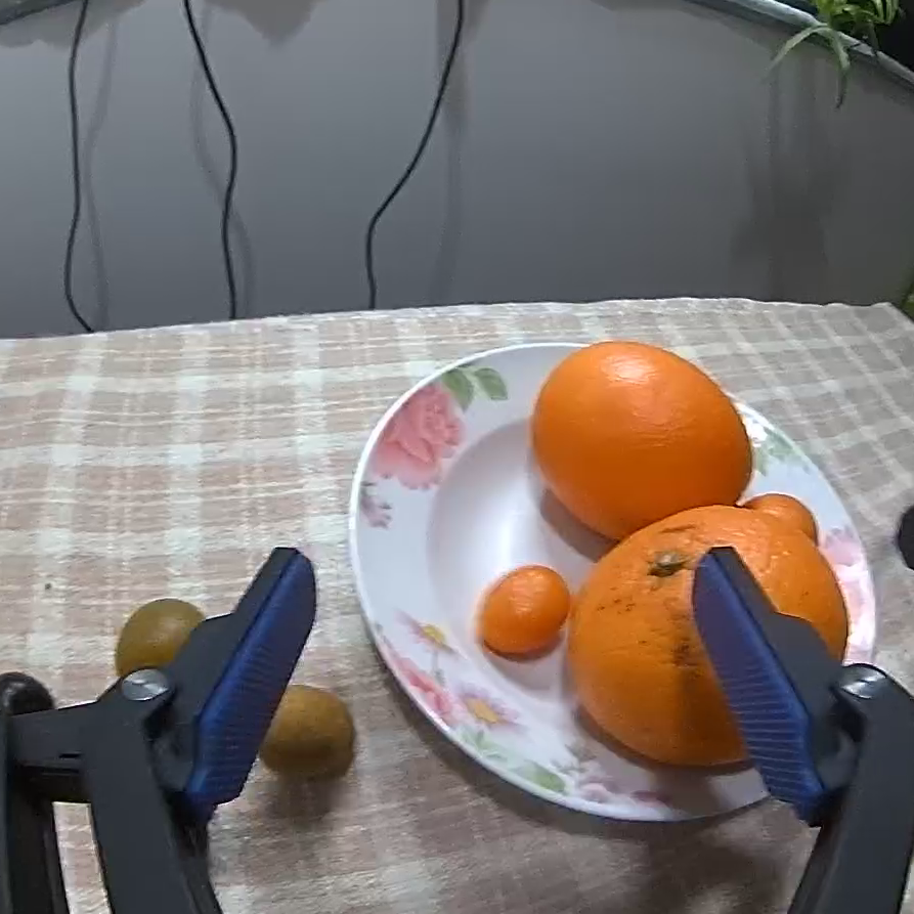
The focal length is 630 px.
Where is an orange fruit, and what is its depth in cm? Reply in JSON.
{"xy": [639, 437], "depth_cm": 18.3}
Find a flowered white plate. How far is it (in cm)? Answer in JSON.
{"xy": [451, 507], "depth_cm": 20.2}
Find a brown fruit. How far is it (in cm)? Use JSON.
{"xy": [309, 738], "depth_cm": 13.3}
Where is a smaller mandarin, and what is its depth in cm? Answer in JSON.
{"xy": [525, 604], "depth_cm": 16.9}
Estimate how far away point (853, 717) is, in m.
0.066
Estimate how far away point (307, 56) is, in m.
0.358
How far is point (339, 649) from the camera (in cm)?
17.3
